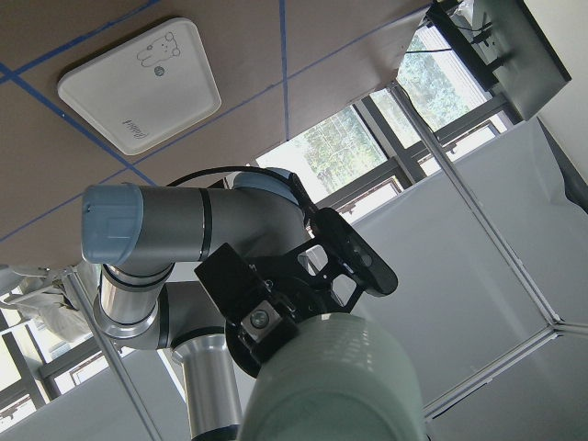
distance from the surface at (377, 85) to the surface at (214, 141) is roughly 59 centimeters
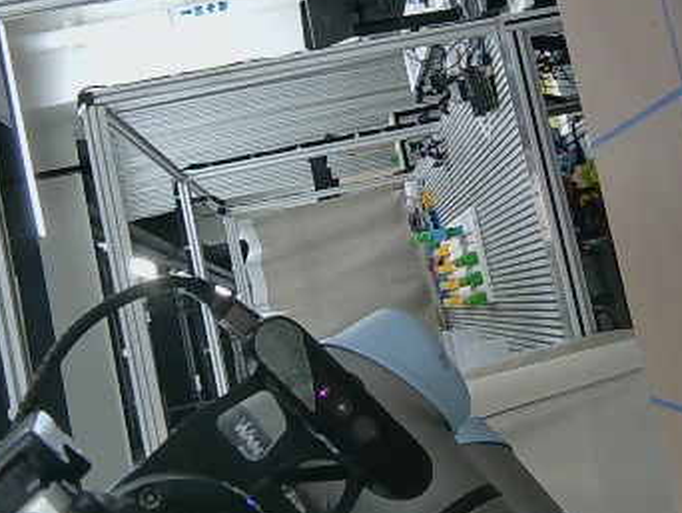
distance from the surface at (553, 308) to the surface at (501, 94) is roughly 52 centimeters
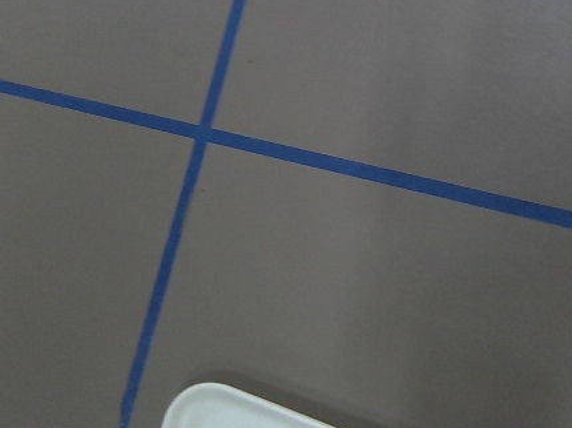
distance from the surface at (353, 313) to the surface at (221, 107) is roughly 18 centimeters
